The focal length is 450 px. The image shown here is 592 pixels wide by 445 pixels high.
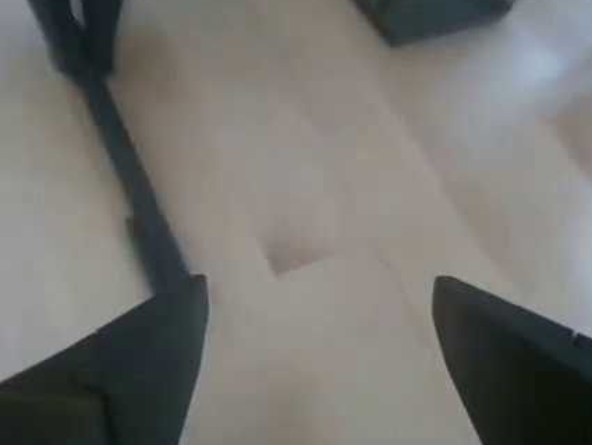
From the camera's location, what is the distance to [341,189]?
0.191m

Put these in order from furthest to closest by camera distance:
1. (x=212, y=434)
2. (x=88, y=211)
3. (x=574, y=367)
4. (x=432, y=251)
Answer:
(x=432, y=251) → (x=88, y=211) → (x=212, y=434) → (x=574, y=367)

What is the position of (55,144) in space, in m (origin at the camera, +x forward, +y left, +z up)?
(0.166, 0.089, 0.029)

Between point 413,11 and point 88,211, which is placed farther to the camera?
point 413,11

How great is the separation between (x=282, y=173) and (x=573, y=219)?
0.473 feet

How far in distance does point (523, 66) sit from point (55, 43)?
9.80 inches

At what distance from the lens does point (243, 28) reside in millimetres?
220

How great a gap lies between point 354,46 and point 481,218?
4.26 inches

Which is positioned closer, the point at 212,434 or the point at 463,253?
the point at 212,434

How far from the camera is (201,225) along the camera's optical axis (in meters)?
0.167

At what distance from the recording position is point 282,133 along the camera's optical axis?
19.7 centimetres

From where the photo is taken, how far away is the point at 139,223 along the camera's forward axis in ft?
0.525

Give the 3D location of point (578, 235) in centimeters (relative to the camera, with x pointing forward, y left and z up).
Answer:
(21.6, -13.4, -0.6)

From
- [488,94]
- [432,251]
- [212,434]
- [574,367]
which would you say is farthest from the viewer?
[488,94]

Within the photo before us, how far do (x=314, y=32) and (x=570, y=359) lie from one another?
20.6 centimetres

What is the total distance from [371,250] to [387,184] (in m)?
0.034

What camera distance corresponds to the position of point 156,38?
0.204 m

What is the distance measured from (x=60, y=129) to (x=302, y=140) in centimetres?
9.6

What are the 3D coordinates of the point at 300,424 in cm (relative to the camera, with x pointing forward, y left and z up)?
(14.4, -0.1, -6.4)

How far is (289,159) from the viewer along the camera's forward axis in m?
0.191

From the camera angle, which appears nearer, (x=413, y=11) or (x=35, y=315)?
(x=35, y=315)

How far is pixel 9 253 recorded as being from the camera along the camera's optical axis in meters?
0.144

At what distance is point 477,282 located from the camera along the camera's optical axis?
0.187m
